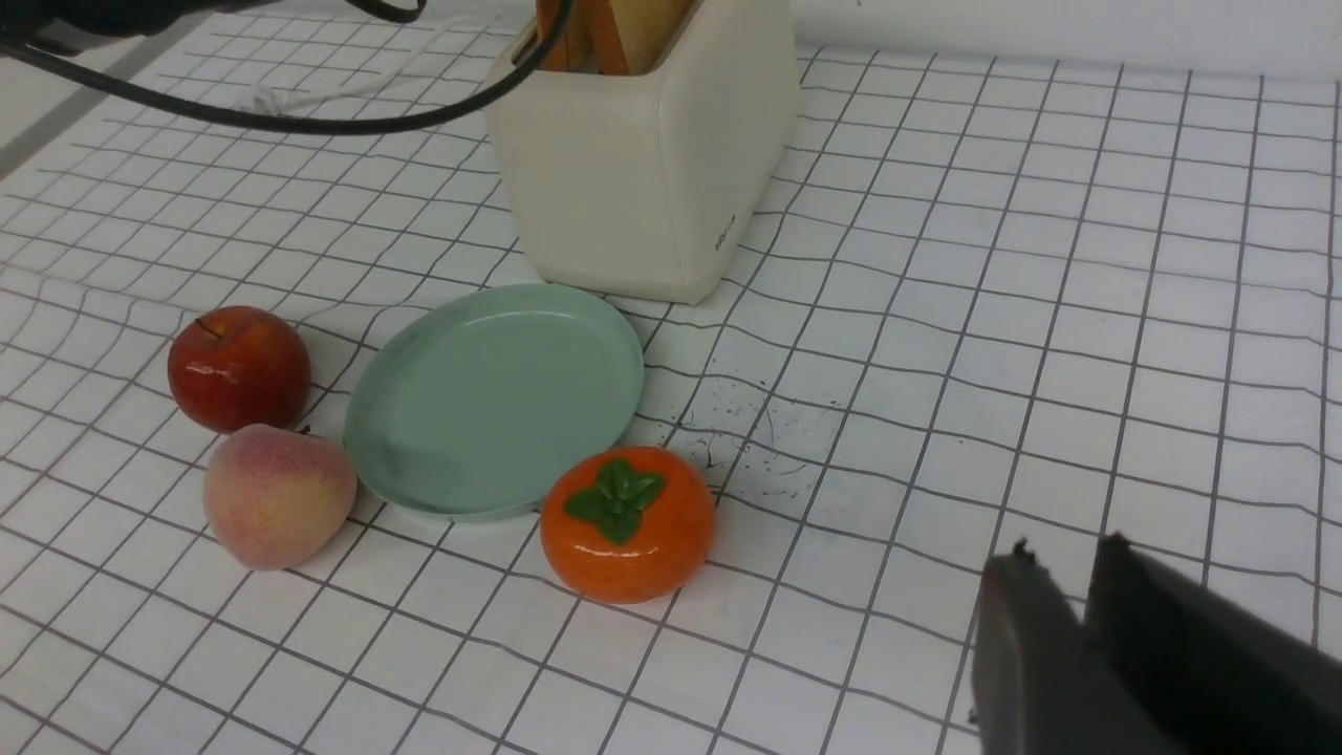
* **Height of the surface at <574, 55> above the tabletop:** 17.0cm.
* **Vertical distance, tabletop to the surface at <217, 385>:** 6.2cm.
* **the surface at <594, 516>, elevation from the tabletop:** 5.8cm.
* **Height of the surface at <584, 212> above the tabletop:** 9.5cm.
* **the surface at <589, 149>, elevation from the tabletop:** 14.1cm.
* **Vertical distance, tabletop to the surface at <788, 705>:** 0.0cm.
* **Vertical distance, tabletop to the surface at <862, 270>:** 0.0cm.
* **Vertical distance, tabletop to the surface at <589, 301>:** 2.0cm.
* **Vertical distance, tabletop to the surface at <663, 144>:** 14.4cm.
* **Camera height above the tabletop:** 43.4cm.
